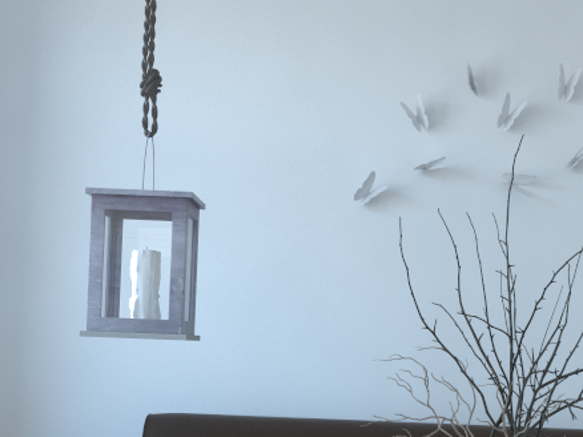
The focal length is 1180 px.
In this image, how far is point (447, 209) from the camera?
387cm

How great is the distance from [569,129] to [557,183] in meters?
0.18

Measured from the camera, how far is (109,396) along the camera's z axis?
12.9 ft

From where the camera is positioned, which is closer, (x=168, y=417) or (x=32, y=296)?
(x=168, y=417)

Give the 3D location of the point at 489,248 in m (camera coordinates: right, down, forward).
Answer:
(0.65, 0.10, 3.84)

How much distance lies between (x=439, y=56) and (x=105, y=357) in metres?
1.48

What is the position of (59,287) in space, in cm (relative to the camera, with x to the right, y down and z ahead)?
(-77, 23, 398)

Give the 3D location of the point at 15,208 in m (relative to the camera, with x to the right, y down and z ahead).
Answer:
(-0.91, -0.03, 4.03)

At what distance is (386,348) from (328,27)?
1077 mm

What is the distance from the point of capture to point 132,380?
12.9ft

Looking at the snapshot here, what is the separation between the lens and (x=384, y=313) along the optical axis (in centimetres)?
386

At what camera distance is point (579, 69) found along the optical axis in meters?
3.81

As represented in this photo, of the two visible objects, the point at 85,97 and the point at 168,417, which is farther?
the point at 85,97

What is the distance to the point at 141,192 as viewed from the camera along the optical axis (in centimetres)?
257

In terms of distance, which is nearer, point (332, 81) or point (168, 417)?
point (168, 417)

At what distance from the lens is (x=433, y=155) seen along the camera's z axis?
3.90 metres

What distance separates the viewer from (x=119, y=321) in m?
2.55

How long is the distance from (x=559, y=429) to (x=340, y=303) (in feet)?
2.71

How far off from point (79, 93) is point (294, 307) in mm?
1009

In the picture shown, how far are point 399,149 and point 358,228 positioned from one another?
0.96ft

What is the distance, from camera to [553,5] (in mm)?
3908
